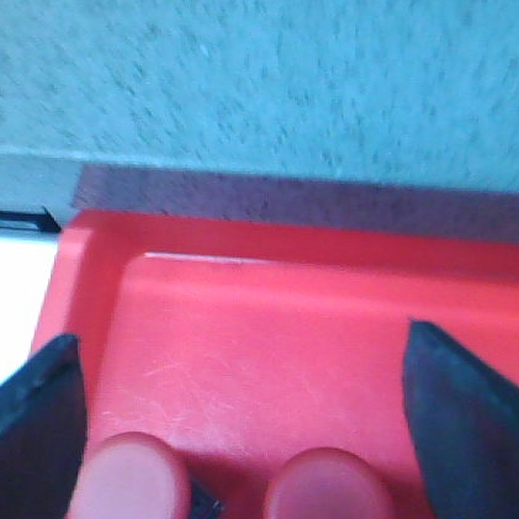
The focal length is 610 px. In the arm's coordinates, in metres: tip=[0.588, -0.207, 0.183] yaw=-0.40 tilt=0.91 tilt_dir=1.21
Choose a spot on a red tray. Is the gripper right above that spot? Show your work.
Red tray: pixel (245, 343)
Spot straight below the gripper: (273, 488)
Offset right in the picture ≈ -0.010 m
Offset up in the picture ≈ 0.061 m
Picture right, in the arm's axes = (cos(yaw), sin(yaw)) = (cos(-0.40), sin(-0.40)) = (0.921, -0.389)
Picture up, in the arm's axes = (-sin(yaw), cos(yaw)) = (0.389, 0.921)
Move = offset right × picture right + offset up × picture up = -0.010 × (0.921, -0.389) + 0.061 × (0.389, 0.921) = (0.015, 0.060) m
Target = tip + move = (0.588, -0.207) + (0.015, 0.060) = (0.603, -0.147) m
Length of the move = √(0.015² + 0.060²) = 0.062 m
Lined up (within 0.02 m)? 0.062 ≥ 0.02, so no
